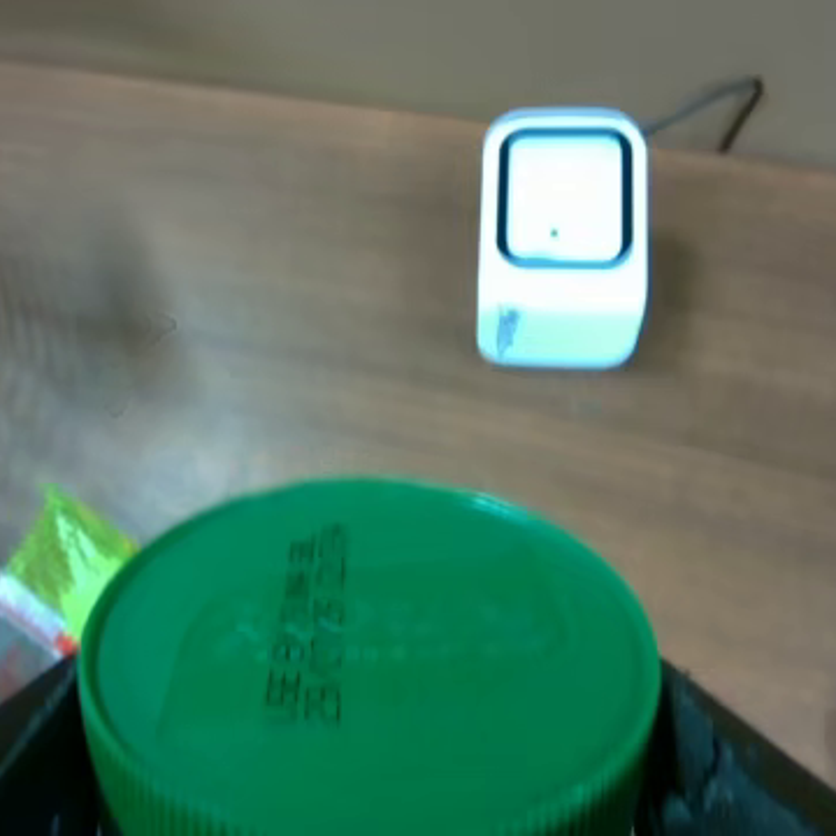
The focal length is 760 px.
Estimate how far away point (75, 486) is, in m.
0.443
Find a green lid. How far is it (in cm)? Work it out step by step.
Position in the image: (370, 651)
Edge pixels: (80, 658), (656, 658)
Apparent size = 656 − 80 = 576 px
Real size ≈ 6.0 cm
Distance from the camera = focal length × real size / apparent size = 760 × 6.0 / 576 = 7.9 cm
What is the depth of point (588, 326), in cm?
41.1
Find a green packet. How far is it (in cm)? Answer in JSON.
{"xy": [31, 614], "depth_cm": 37.3}
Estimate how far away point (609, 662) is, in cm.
7.8
